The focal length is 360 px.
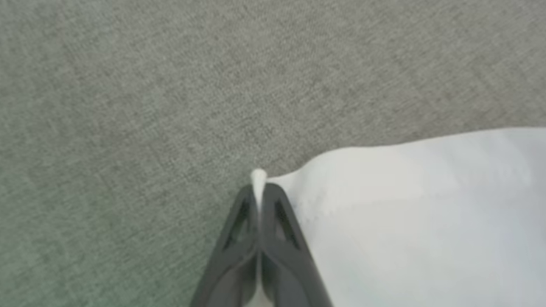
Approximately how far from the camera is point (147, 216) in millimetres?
93

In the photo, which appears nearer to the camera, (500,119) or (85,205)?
(85,205)

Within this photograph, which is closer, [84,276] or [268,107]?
[84,276]

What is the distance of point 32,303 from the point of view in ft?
0.269

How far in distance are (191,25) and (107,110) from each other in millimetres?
36

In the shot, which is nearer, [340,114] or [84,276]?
[84,276]

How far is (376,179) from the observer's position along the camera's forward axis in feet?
0.353

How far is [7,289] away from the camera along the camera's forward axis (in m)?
0.081

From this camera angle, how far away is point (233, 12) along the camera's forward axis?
11.4 cm

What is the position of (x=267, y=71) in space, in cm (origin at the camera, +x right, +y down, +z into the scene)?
(-0.2, -2.5, 11.2)

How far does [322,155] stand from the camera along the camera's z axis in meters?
0.108

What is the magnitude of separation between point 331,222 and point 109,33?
0.084 metres

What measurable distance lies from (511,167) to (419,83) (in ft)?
0.128

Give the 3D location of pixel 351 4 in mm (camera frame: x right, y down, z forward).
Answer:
(27, -51, 126)

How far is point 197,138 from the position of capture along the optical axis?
4.00 inches

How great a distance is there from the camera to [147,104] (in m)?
0.101

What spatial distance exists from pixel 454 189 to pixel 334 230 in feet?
0.133

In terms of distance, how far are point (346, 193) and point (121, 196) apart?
0.203 feet

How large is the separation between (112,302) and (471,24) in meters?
0.152

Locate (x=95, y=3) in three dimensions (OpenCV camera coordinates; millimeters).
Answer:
(-53, -45, 104)

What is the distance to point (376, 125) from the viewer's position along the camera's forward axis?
117mm
